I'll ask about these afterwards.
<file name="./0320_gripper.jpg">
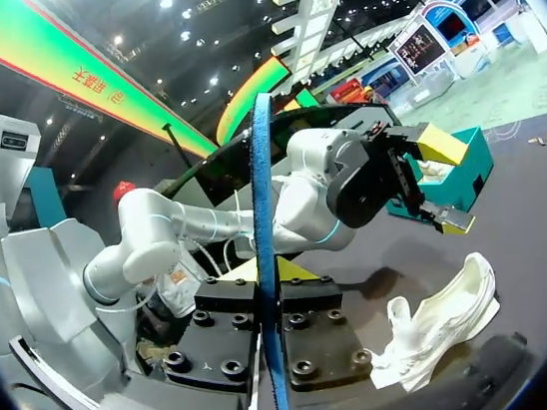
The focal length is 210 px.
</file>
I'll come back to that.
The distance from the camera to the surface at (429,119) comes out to 3.4 m.
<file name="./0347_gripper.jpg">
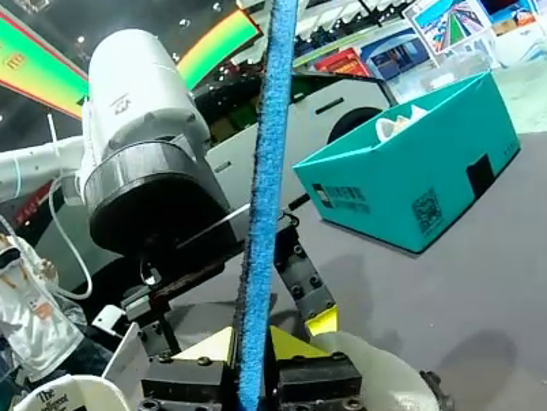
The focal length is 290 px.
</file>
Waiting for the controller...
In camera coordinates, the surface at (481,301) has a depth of 0.2 m.
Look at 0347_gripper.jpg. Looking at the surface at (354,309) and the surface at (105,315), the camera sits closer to the surface at (354,309).
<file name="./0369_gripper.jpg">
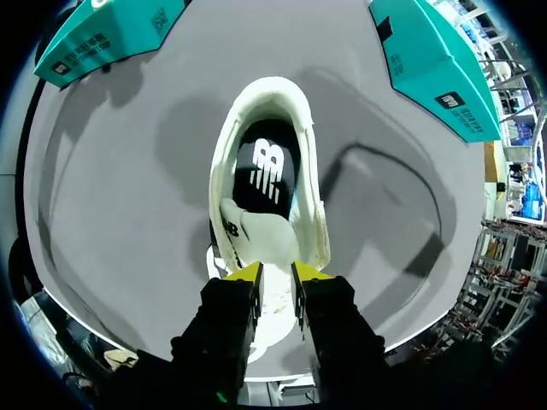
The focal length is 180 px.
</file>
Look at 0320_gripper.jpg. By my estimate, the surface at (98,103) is 3.8 m from the camera.
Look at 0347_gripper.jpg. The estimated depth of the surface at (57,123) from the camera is 5.1 m.
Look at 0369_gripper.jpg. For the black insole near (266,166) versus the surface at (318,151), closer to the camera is the black insole near (266,166).
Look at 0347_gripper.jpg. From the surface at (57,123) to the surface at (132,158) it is 7.2 m.
